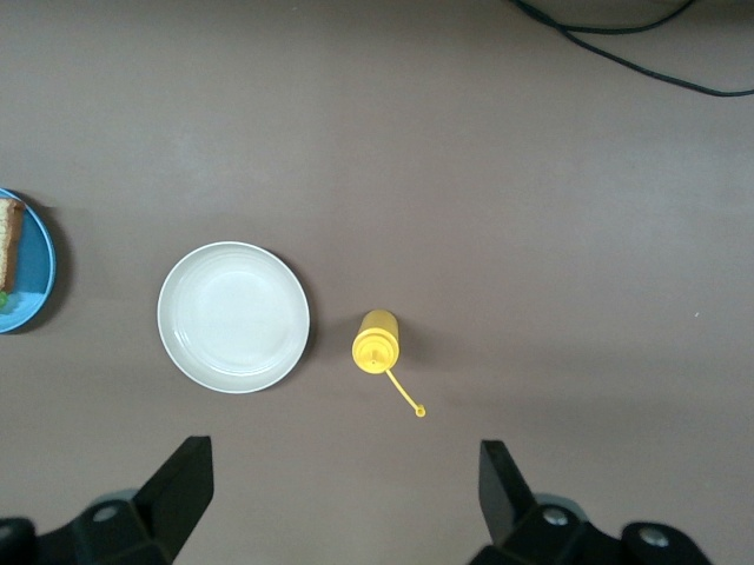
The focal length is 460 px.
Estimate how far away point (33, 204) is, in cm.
60.1
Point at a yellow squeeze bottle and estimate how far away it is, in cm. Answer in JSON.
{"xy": [375, 350], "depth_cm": 44.6}
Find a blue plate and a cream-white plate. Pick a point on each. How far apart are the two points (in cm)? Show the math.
Blue plate: at (35, 270), depth ≈ 60.4 cm
Cream-white plate: at (231, 305), depth ≈ 60.0 cm
Difference in the image plane ≈ 26.9 cm
Depth difference = 60.4 − 60.0 = 0.4 cm
Total distance = √(difference in the image plane² + depth difference²) = √(26.9² + 0.4²) = 26.9 cm
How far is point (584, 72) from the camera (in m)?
0.557
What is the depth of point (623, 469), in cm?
61.0
